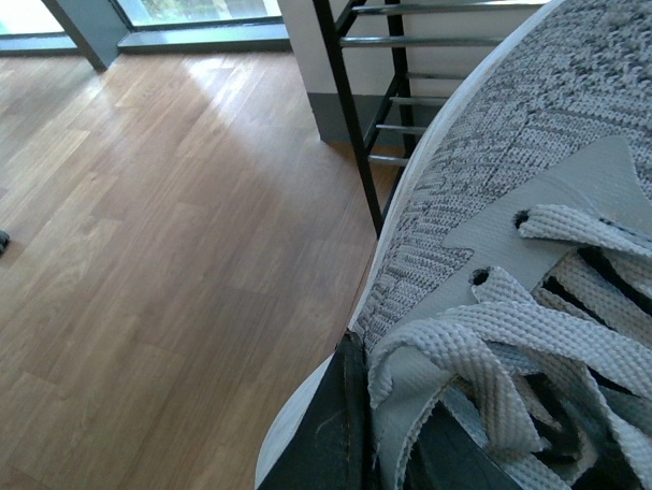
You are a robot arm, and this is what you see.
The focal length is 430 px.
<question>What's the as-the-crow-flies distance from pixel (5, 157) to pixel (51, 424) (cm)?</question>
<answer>100.2 cm</answer>
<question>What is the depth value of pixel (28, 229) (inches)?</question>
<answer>43.9 in</answer>
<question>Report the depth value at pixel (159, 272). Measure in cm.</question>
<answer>90.2 cm</answer>
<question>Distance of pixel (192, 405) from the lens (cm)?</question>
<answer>70.7 cm</answer>
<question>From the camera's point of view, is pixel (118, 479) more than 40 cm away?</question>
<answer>Yes</answer>
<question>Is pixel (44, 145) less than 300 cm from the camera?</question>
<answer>Yes</answer>
